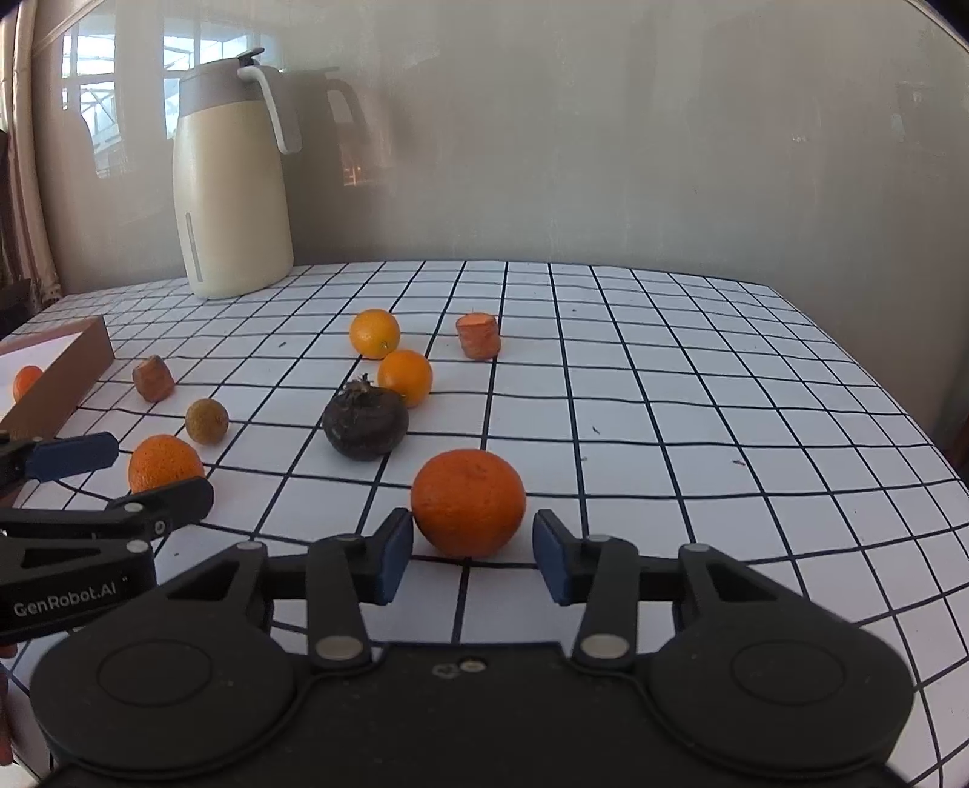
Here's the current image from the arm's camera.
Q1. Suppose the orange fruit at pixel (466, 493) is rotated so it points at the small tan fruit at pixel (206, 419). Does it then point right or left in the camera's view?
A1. left

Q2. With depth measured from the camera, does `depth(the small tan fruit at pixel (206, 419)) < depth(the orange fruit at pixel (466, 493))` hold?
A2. no

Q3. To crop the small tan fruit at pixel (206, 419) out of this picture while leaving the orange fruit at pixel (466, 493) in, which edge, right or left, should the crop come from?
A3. left

